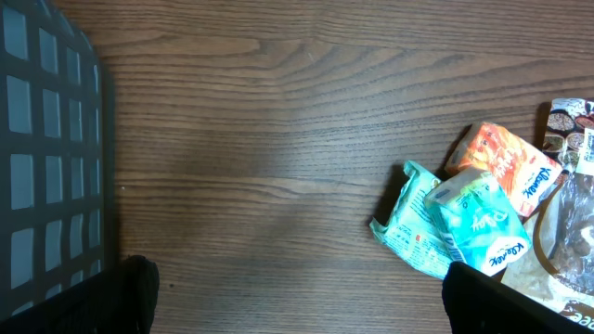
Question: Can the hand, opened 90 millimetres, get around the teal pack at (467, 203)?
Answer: yep

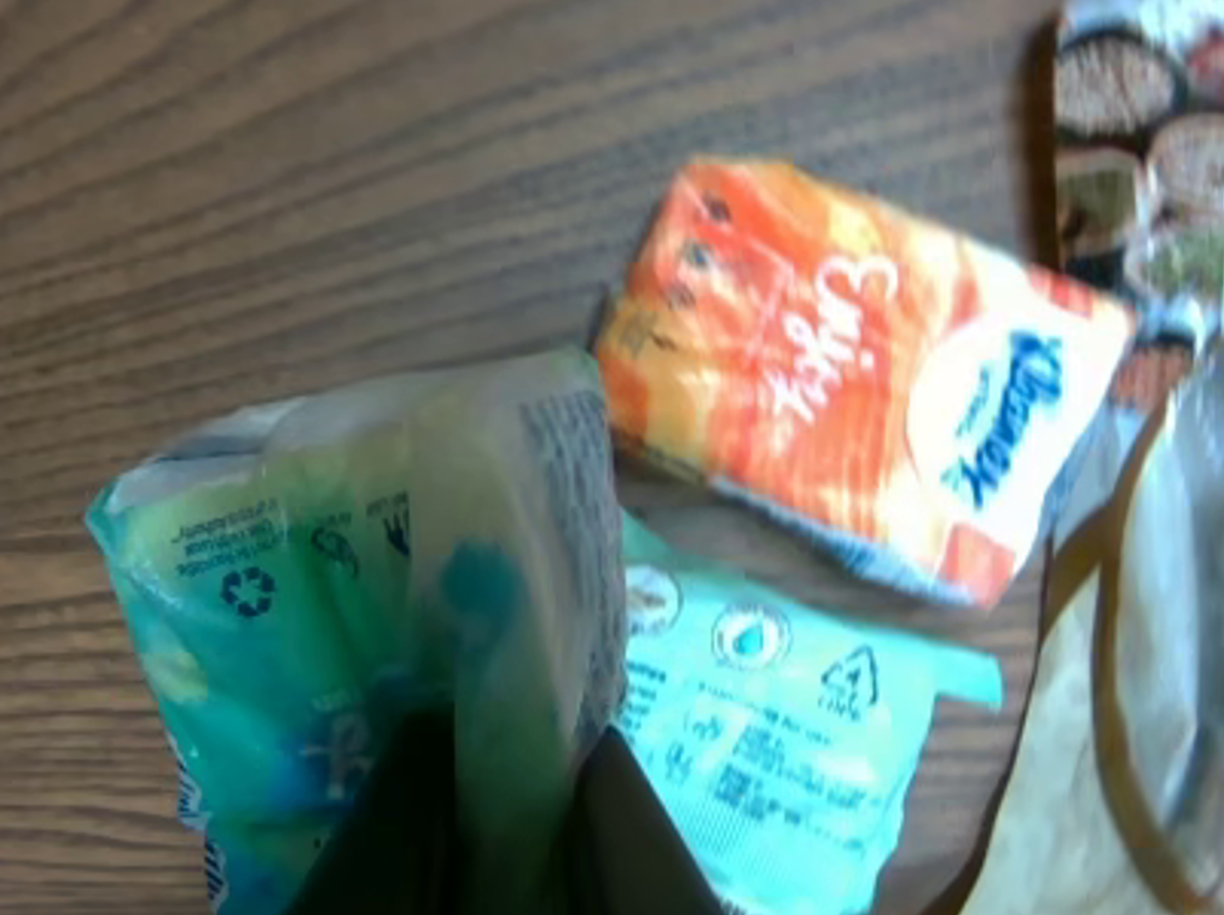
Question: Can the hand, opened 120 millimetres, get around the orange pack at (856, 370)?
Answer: yep

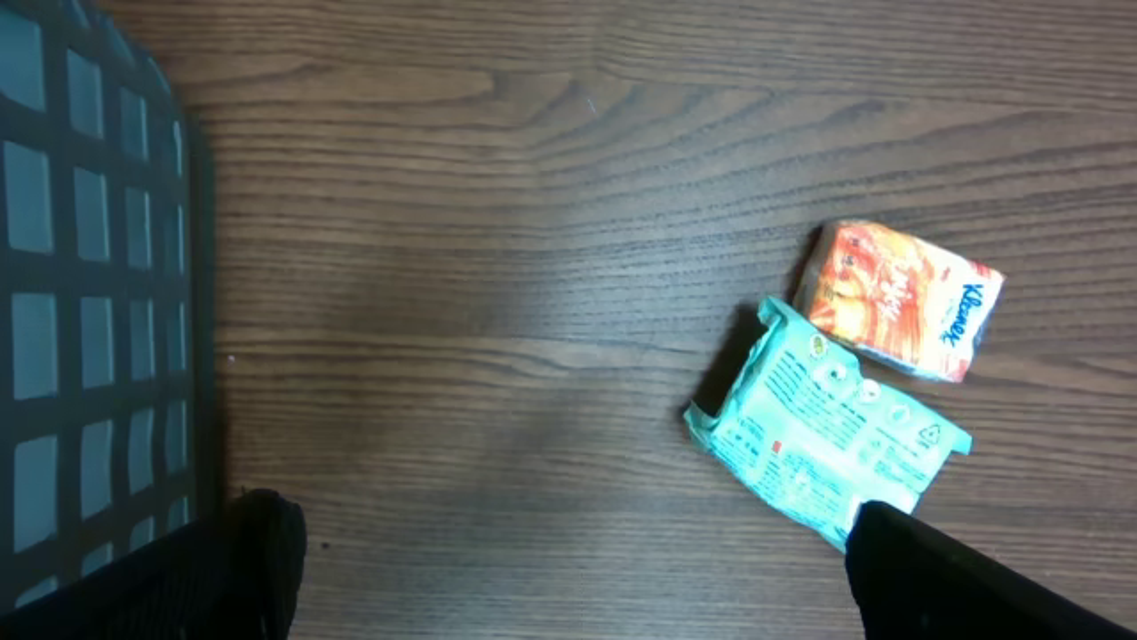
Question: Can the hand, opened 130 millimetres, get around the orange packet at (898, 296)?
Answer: yep

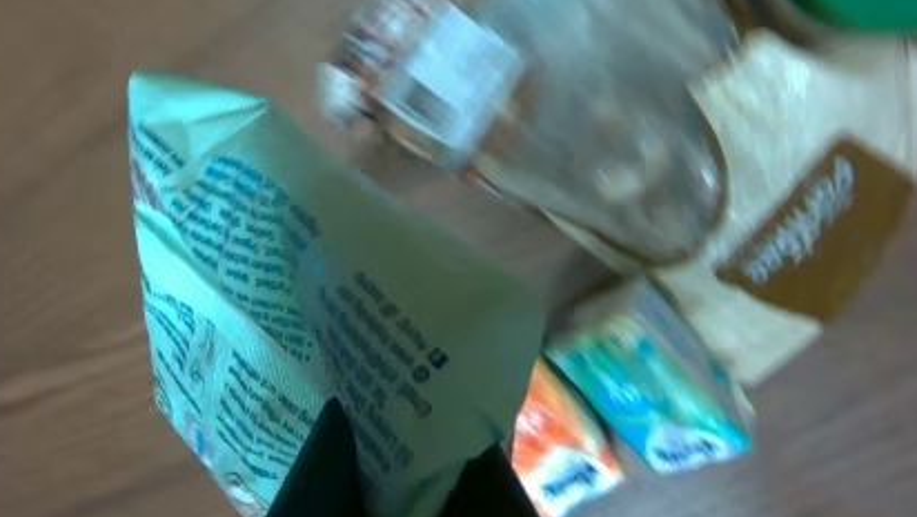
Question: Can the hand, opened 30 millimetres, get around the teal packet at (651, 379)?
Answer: nope

